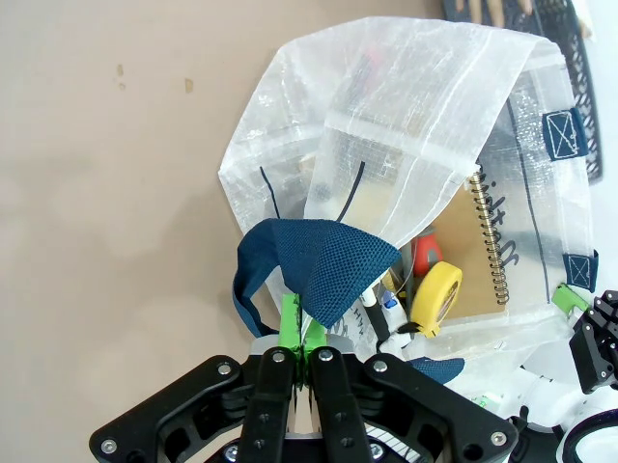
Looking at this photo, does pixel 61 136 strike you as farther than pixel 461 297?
No

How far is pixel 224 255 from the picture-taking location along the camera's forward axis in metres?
0.287

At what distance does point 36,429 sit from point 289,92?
39.3 centimetres

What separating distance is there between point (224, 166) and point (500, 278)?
26.4 cm

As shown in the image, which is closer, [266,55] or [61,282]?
[61,282]

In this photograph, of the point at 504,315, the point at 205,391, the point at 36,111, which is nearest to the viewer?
the point at 205,391

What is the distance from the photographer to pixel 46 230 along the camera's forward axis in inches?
8.46

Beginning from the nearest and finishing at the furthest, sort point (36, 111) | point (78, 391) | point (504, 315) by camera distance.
point (36, 111) → point (78, 391) → point (504, 315)

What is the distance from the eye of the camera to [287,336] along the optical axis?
0.403 ft

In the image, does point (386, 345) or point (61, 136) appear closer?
point (61, 136)

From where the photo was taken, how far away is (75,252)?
228 mm

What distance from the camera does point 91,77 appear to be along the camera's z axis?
216 mm

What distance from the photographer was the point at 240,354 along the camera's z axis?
0.305 m

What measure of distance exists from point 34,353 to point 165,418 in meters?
0.234

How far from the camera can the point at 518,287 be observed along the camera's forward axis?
28.7 centimetres

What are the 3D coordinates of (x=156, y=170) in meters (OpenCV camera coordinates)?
(-0.118, -0.052, 0.253)

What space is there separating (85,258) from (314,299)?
0.669ft

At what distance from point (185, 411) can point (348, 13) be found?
0.369m

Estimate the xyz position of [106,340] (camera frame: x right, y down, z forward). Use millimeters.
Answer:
(-166, 86, 245)

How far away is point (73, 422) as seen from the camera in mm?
232

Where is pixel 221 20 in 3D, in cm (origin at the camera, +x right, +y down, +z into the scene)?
(-7.6, -18.8, 25.8)

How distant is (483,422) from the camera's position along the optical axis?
0.251 ft

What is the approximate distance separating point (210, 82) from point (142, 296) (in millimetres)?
184
